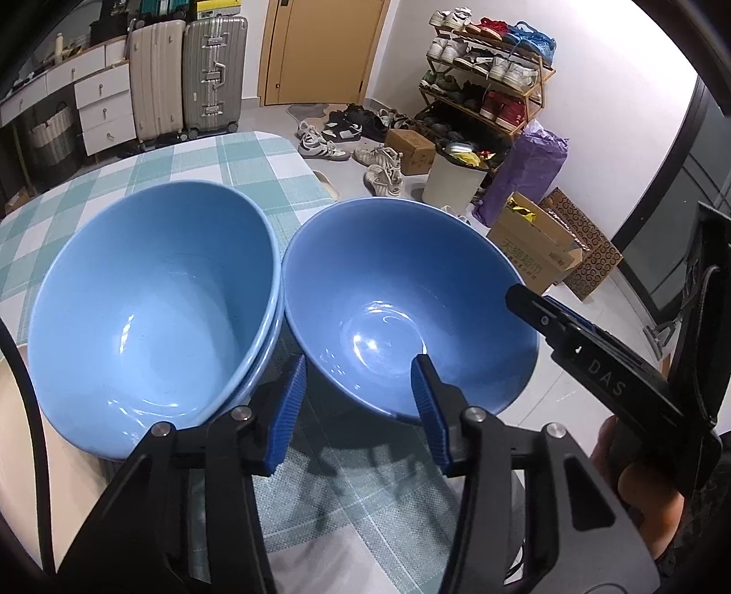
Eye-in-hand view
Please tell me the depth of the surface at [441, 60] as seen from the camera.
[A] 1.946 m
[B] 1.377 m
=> [B]
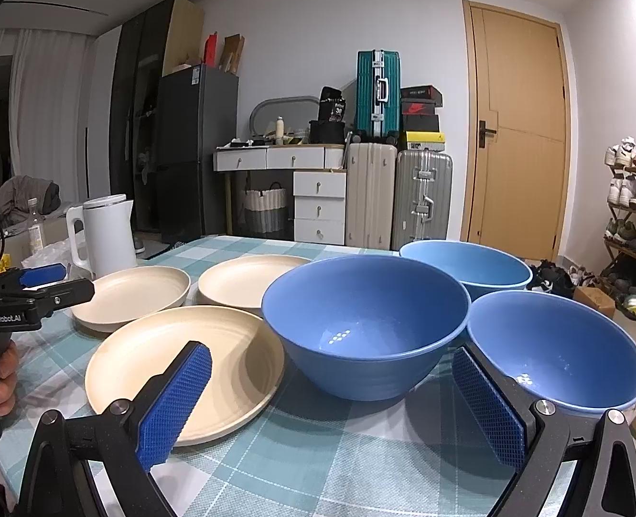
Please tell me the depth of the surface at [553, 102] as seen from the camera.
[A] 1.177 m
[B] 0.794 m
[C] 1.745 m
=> [C]
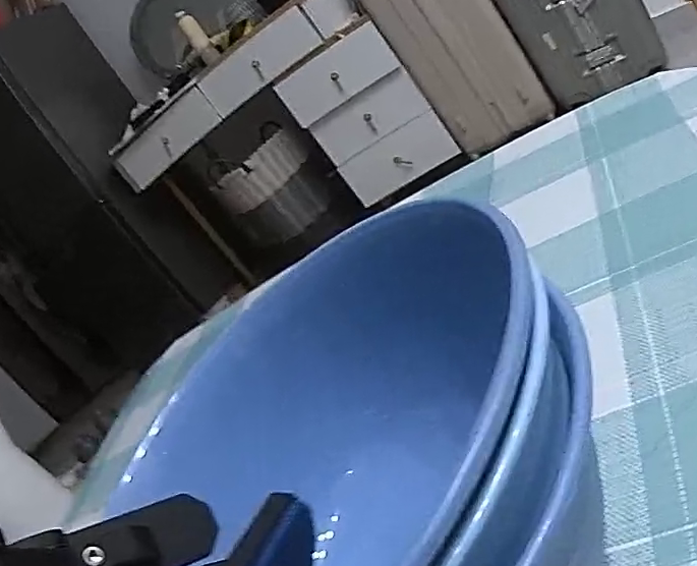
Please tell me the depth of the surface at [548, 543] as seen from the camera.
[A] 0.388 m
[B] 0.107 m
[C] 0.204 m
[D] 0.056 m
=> [B]
